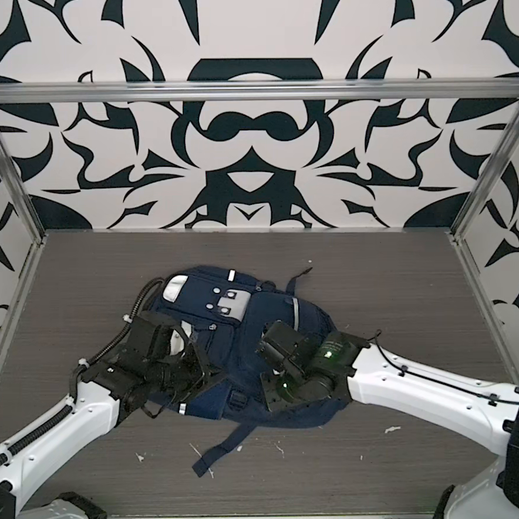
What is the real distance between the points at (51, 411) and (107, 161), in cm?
75.2
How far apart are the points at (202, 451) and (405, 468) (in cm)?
38.8
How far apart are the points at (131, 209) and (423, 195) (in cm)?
79.7
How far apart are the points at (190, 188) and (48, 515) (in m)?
0.82
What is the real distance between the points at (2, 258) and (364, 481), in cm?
97.4
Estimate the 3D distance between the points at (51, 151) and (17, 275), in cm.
35.2
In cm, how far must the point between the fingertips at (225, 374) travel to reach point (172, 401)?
11.1
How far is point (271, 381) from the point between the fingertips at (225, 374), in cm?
11.5
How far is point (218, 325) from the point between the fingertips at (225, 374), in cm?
12.5
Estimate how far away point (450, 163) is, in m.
1.14
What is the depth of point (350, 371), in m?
0.55
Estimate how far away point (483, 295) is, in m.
1.17
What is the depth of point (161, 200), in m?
1.21
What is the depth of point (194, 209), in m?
1.24
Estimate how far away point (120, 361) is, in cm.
66.4
